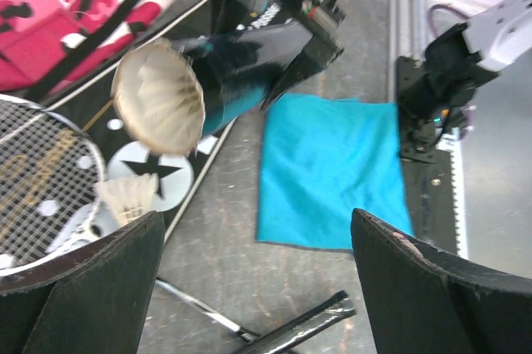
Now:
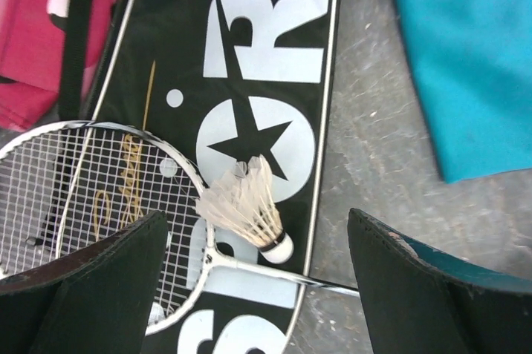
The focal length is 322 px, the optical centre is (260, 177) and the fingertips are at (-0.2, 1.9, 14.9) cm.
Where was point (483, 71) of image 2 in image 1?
[291, 185]
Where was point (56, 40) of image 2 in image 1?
[56, 55]
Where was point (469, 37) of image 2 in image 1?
[290, 165]
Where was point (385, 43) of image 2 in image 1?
[251, 152]
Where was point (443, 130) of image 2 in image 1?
[264, 209]
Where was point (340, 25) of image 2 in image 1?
[232, 133]
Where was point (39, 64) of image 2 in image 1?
[34, 61]
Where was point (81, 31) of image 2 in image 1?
[76, 60]
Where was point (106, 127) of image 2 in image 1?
[56, 118]
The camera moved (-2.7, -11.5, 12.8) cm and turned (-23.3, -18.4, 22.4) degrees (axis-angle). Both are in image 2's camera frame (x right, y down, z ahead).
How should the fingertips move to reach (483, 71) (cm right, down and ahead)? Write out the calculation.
In image 1: (291, 185)
Lens distortion: small
With the camera's turn undone = (291, 185) rotated by (23.3, 18.4, -22.4) degrees = (381, 6)
Shift in x = 381 - 483 = -102 px
Pixels from centre = 381 - 260 = 121 px
Depth = (focal length * move right - pixels from centre * move ahead) / shift = (322 * (-2.7) - 121 * 12.8) / (-102) = (-869.4 - 1548.8) / (-102) = -2418.2 / (-102) = 23.7 cm
Right of the camera: about 16.6 cm
Down from the camera: about -7.9 cm
Offset = (right, down, depth) - fingertips = (16.6, -7.9, 23.7) - (-0.2, 1.9, 14.9) = (16.8, -9.8, 8.8) cm
Between the fingers? no
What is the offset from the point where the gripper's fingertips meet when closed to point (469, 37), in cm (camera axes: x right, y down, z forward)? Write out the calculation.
In image 1: (290, 165)
Lens distortion: small
With the camera's turn undone = (290, 165) rotated by (23.3, 18.4, -22.4) degrees = (373, -18)
Shift in x = 373 - 469 = -96 px
Pixels from centre = 373 - 260 = 113 px
Depth = (focal length * move right - pixels from centre * move ahead) / shift = (322 * (-2.7) - 113 * 12.8) / (-96) = (-869.4 - 1446.4) / (-96) = -2315.8 / (-96) = 24.1 cm
Right of the camera: about 15.8 cm
Down from the camera: about -10.7 cm
Offset = (right, down, depth) - fingertips = (15.8, -10.7, 24.1) - (-0.2, 1.9, 14.9) = (16.0, -12.6, 9.2) cm
Between the fingers? no
